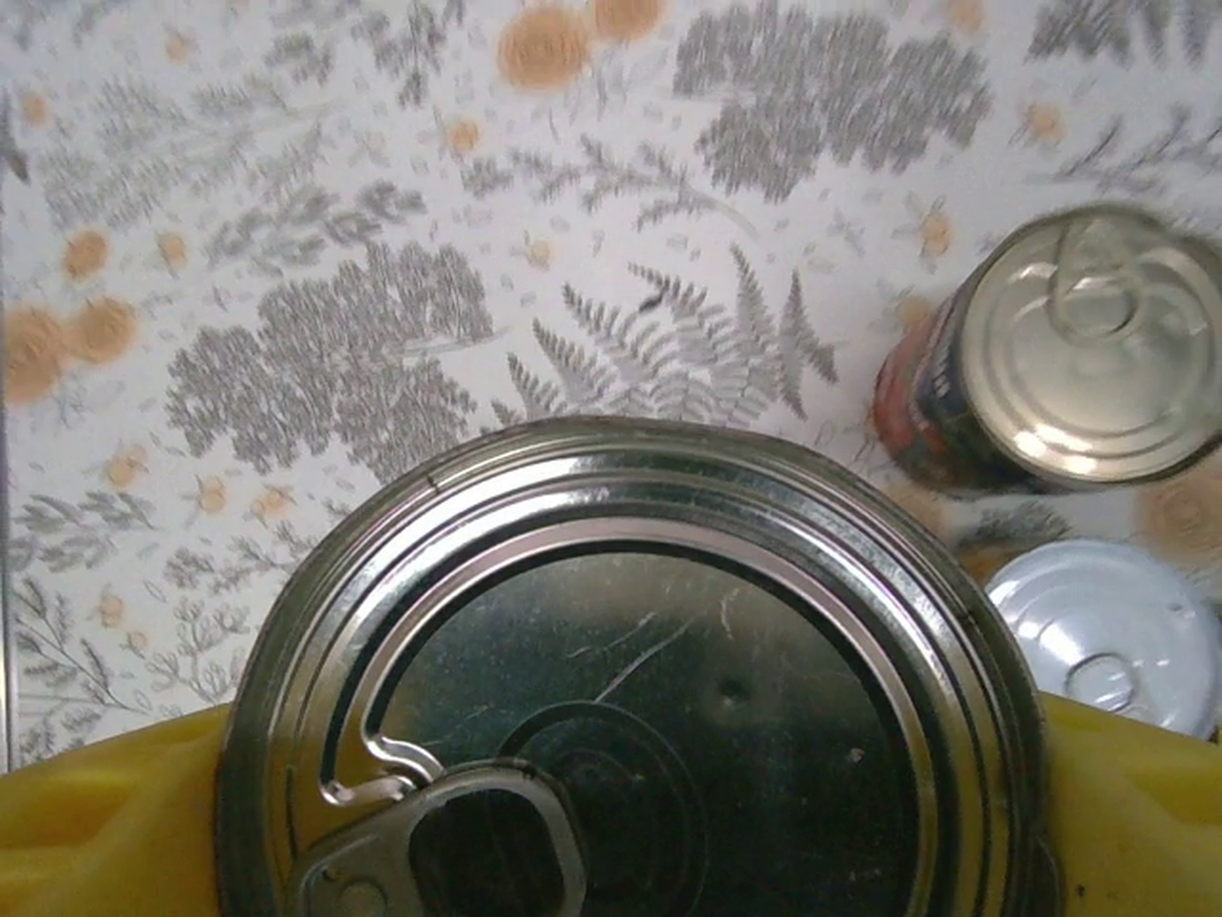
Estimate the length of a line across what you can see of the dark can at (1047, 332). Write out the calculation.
Actual span ~ 7.3 cm
Opposite edges: (1047, 216), (1047, 491)
Apparent span = 491 - 216 = 275 px
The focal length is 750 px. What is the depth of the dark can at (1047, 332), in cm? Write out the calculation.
Distance = focal length * actual span / apparent span = 750 * 7.3 / 275 = 19.9 cm
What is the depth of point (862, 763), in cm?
7.1
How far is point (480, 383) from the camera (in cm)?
32.0
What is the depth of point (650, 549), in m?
0.071
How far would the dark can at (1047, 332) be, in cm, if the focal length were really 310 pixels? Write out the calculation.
Distance = focal length * actual span / apparent span = 310 * 7.3 / 275 = 8.2 cm
